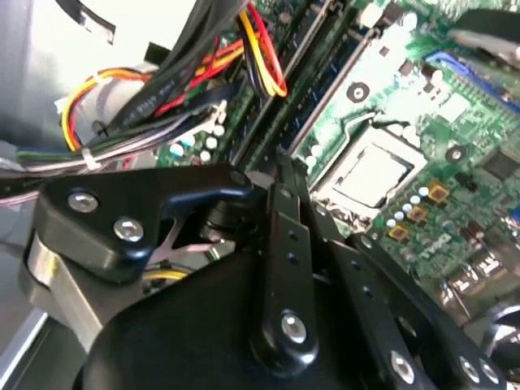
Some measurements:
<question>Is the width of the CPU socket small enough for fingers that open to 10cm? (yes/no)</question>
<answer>Yes</answer>
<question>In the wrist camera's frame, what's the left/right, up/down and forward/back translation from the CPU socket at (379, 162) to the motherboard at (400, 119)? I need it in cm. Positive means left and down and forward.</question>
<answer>(-0.7, -2.3, -1.1)</answer>
